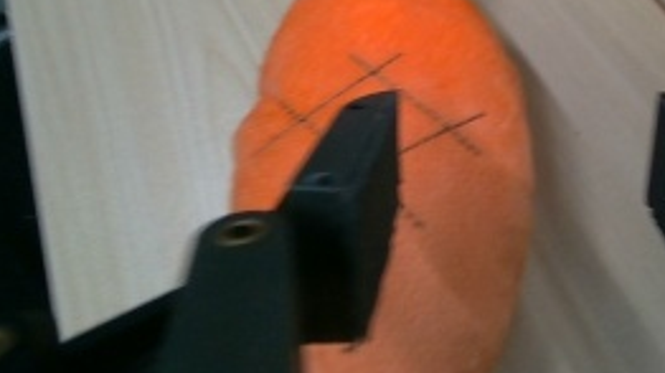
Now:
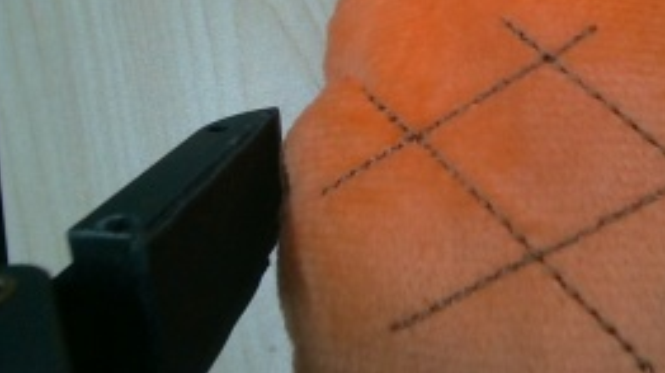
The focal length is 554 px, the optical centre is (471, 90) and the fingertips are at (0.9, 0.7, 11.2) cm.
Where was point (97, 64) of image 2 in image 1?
[106, 114]
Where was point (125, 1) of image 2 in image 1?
[125, 68]
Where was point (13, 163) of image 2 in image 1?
[46, 186]
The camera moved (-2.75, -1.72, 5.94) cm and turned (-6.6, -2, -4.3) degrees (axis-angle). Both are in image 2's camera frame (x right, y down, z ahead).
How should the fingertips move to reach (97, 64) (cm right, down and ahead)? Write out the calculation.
In image 1: (106, 114)
Lens distortion: small
Without the rotation = (106, 114) rotated by (6.6, 2, 4.3) degrees = (133, 24)
Parallax in y = 24 − 64 = -40 px
Pixels from centre = 24 − 90 = -66 px
Depth = (focal length × move down − pixels from centre × move ahead) ÷ parallax = (554 × (-1.72) − (-66) × 5.94) ÷ (-40) = (-952.88 − (-392.04)) ÷ (-40) = -560.84 ÷ (-40) = 14.0 cm
Right of the camera = (x − centre x) × depth ÷ focal length = (97 − 471) × 14.0 ÷ 554 = -9.5 cm
Down from the camera = (y − centre y) × depth ÷ focal length = (64 − 90) × 14.0 ÷ 554 = -0.7 cm
From the fingertips = (right, down, depth) − fingertips = (-9.5, -0.7, 14.0) − (0.9, 0.7, 11.2) = (-10.4, -1.4, 2.8) cm
Would the fingertips close on that exact spot? no
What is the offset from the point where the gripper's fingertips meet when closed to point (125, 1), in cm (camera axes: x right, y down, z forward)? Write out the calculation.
In image 1: (125, 68)
Lens distortion: small
Without the rotation = (125, 68) rotated by (6.6, 2, 4.3) degrees = (152, -20)
Parallax in x = 152 − 125 = 27 px
Pixels from centre = 152 − 471 = -319 px
Depth = (focal length × move right − pixels from centre × move ahead) ÷ parallax = (554 × (-2.75) − (-319) × 5.94) ÷ 27 = (-1523.5 − (-1894.86)) ÷ 27 = 371.36 ÷ 27 = 13.8 cm
Right of the camera = (x − centre x) × depth ÷ focal length = (125 − 471) × 13.8 ÷ 554 = -8.6 cm
Down from the camera = (y − centre y) × depth ÷ focal length = (1 − 90) × 13.8 ÷ 554 = -2.2 cm
From the fingertips = (right, down, depth) − fingertips = (-8.6, -2.2, 13.8) − (0.9, 0.7, 11.2) = (-9.5, -2.9, 2.6) cm
Would the fingertips close on that exact spot? no
